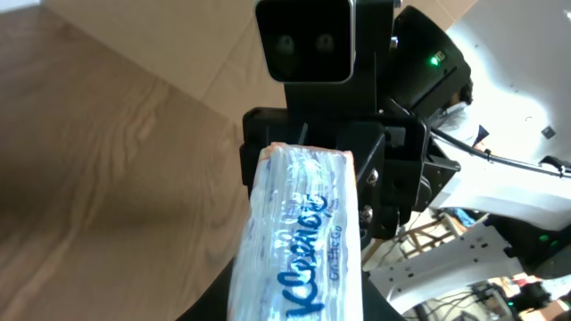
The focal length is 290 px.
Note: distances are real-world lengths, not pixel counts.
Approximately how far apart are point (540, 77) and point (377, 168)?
5127 mm

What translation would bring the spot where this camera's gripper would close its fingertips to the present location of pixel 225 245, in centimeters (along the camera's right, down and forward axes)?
(-11.7, 12.7, 45.4)

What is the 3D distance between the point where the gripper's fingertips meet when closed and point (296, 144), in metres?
0.06

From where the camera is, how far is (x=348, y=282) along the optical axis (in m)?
0.06

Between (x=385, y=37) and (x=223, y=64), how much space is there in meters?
0.71

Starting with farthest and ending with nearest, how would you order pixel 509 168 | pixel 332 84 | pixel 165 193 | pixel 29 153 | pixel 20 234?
pixel 165 193 > pixel 29 153 > pixel 20 234 > pixel 509 168 > pixel 332 84

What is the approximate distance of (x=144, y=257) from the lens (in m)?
0.44

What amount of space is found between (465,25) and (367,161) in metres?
4.35

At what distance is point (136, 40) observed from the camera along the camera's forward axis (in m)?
0.73

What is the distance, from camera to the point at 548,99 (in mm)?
4013

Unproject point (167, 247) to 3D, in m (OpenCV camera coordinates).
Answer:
(-0.196, 0.141, 0.471)

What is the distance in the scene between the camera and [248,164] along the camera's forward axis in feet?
0.56

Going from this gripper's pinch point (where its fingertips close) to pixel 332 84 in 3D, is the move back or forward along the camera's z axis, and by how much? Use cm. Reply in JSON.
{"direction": "forward", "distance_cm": 5.9}

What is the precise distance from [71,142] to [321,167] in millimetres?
556

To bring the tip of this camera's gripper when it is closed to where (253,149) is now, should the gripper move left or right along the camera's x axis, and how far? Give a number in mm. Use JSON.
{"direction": "left", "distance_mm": 19}

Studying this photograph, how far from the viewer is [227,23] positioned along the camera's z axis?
0.72 meters

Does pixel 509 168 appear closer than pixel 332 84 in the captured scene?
No

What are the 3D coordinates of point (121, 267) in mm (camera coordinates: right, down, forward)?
(-234, 151, 405)

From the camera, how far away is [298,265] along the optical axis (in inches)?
2.42

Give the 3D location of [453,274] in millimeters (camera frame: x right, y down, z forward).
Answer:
(223, 153, 387)

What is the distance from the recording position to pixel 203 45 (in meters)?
0.75

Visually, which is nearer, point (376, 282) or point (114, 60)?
point (376, 282)

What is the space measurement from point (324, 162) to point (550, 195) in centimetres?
34.1

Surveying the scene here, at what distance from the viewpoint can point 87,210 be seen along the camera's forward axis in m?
0.43

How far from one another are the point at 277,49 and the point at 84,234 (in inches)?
16.37

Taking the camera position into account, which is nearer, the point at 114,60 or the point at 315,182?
the point at 315,182

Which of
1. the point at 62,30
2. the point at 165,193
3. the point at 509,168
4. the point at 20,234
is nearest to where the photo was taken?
the point at 509,168
